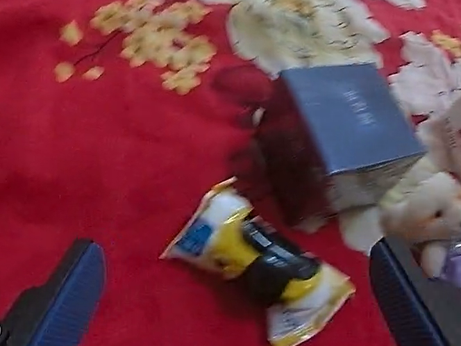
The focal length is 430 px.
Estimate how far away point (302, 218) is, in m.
0.26
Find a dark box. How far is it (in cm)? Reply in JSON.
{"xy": [334, 137], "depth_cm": 22.9}
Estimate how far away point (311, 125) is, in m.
0.23
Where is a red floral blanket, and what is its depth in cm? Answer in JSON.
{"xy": [76, 78], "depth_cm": 27.1}
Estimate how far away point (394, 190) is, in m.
0.30
